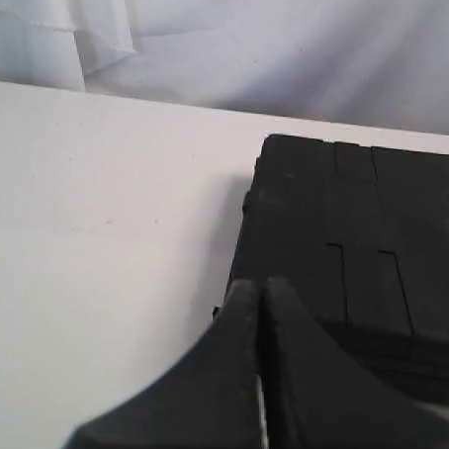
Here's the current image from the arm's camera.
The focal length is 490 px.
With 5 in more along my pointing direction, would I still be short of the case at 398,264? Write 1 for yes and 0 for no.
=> 1
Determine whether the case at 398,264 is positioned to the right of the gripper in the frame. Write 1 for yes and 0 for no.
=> 1
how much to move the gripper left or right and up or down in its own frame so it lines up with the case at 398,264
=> 3.6 in right, 3.1 in down
